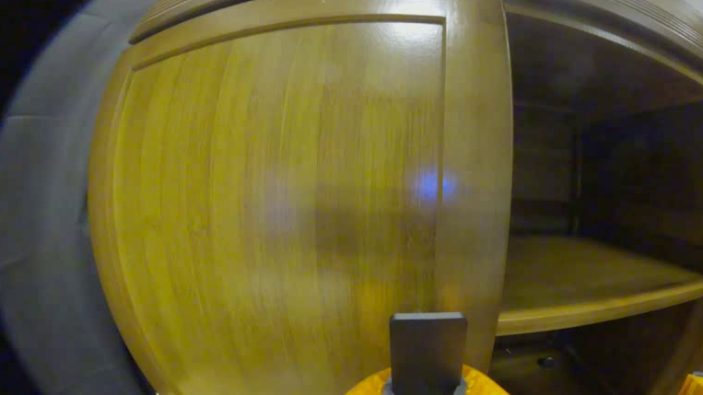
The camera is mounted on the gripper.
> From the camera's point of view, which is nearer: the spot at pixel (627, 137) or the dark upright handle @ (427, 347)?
the dark upright handle @ (427, 347)
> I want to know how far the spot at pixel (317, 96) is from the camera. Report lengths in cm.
roughly 14.2 cm
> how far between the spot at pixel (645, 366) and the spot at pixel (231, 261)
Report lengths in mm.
roughly 490 mm
